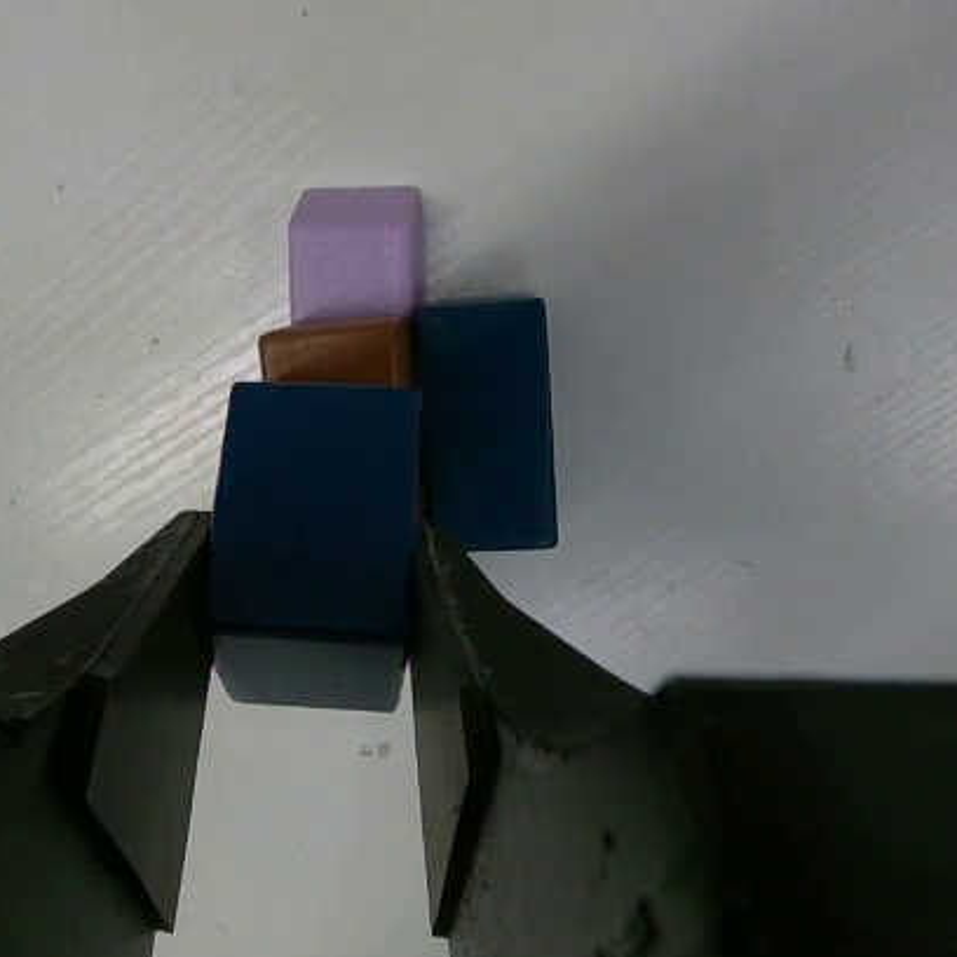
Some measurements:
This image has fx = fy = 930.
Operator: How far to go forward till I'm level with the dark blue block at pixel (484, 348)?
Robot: 6.9 centimeters
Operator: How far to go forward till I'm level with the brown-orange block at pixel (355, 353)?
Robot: 5.3 centimeters
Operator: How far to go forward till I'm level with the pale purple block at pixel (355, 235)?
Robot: 9.2 centimeters
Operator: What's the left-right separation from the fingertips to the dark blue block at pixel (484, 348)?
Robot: right: 3.7 centimeters
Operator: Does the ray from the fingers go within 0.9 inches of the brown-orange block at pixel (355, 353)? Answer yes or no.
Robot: yes
